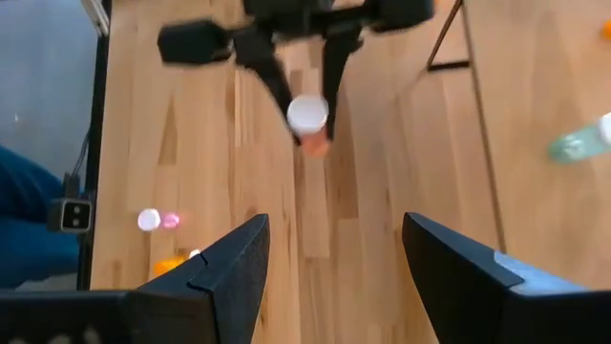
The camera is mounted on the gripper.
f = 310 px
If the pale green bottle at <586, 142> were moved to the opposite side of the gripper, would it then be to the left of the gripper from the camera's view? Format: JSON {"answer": "yes"}
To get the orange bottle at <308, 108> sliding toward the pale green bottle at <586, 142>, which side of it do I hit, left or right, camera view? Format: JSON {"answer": "left"}
